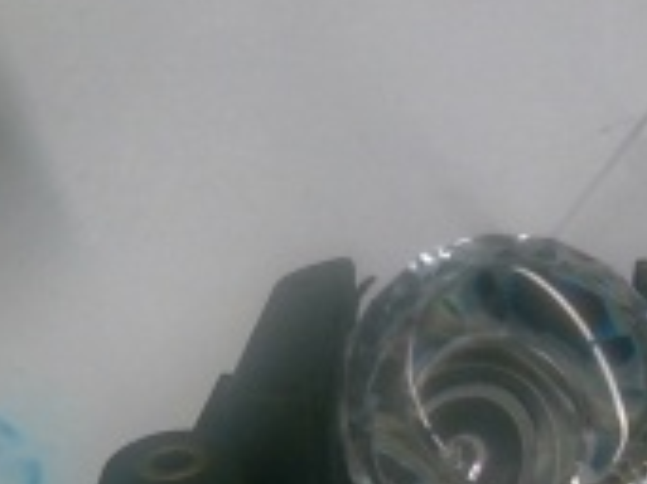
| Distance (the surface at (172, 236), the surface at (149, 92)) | 6.2 centimetres |
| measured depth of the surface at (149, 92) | 30.3 centimetres |
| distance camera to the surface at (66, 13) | 32.4 centimetres |
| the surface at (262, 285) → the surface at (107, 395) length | 5.6 centimetres |
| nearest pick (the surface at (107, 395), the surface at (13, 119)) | The surface at (107, 395) |
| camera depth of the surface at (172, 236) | 27.0 centimetres |
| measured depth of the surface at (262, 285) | 26.0 centimetres |
